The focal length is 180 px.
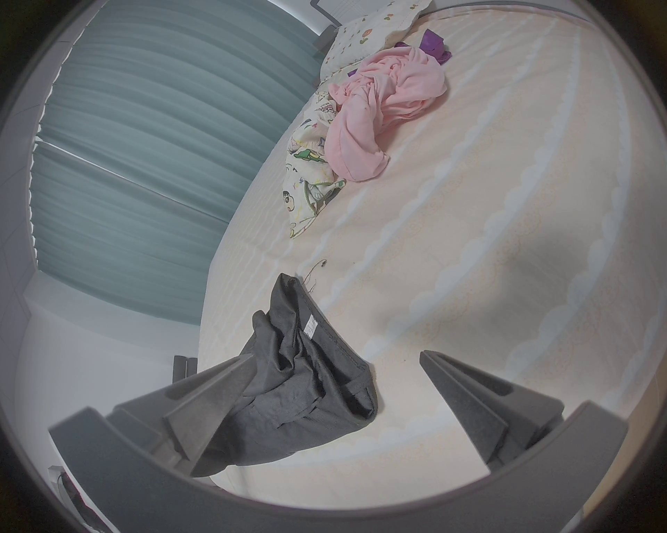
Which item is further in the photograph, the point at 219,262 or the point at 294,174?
the point at 219,262

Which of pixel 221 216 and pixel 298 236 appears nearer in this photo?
pixel 298 236

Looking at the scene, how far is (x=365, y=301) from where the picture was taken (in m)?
0.174

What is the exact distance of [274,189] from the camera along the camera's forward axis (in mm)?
543

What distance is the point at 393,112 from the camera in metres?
0.191

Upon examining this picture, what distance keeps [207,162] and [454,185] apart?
5.337ft

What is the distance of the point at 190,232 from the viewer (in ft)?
4.479

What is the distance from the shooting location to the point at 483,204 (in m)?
0.116

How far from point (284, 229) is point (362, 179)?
207mm

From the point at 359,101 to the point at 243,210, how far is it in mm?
877

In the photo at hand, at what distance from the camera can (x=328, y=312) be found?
0.206 metres

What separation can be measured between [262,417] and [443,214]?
1.171ft

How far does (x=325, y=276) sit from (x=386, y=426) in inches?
6.80

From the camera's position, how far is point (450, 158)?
147mm

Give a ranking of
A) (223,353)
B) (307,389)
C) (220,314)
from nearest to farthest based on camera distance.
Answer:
(307,389), (223,353), (220,314)

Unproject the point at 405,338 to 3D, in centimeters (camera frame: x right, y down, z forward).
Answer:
(5.9, 5.8, 13.5)

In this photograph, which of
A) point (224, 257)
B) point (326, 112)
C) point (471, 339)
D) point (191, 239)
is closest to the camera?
point (471, 339)

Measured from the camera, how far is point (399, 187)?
0.606ft

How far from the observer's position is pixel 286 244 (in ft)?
1.101

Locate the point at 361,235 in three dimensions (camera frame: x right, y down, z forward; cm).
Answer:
(3.3, -3.6, 20.5)

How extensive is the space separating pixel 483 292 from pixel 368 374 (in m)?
0.110

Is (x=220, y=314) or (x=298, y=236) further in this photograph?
(x=220, y=314)

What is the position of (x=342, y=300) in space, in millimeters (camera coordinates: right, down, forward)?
(10, 37, 196)
